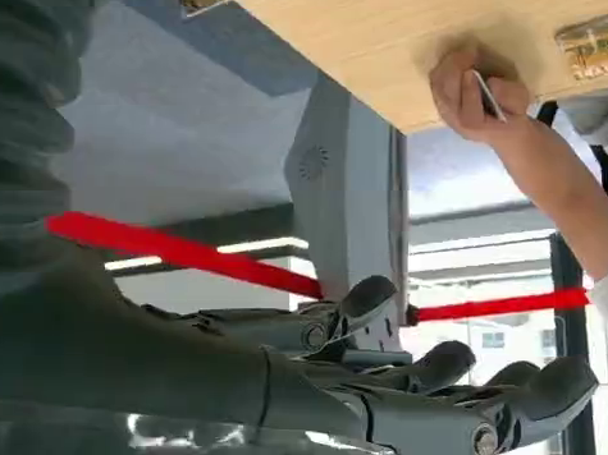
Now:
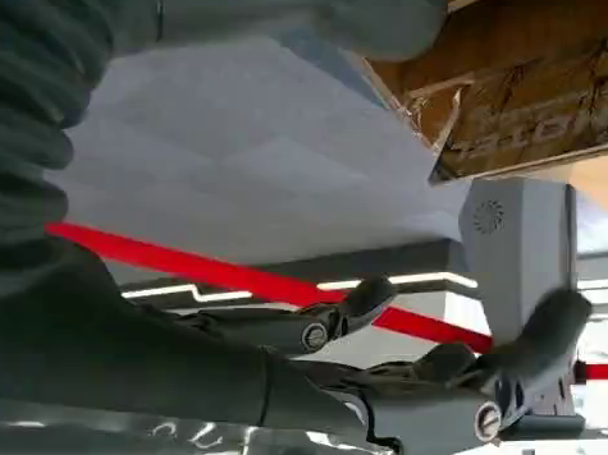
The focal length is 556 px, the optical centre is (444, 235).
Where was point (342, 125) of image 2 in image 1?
[163, 75]
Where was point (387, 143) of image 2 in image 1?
[216, 97]
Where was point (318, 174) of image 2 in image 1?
[140, 131]
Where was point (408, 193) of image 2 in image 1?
[245, 154]
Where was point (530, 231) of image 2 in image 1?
[356, 177]
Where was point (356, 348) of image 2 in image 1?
hidden
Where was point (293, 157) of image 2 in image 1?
[109, 111]
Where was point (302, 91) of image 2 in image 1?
[112, 33]
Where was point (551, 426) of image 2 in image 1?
[376, 360]
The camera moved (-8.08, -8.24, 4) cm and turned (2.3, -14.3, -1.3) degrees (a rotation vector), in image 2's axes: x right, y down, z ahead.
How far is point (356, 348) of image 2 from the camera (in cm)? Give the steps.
Same point in image 1: hidden, so can't triangulate
Depth by eye ~ 342.0 cm
